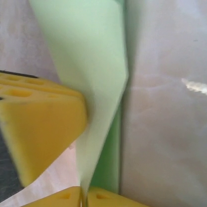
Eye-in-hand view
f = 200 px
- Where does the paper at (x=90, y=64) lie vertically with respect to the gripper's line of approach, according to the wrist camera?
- Up 5.6 centimeters.
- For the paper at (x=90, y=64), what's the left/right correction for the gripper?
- Right 0.3 centimeters.
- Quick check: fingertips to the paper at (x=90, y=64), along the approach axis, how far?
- 2.5 centimeters.
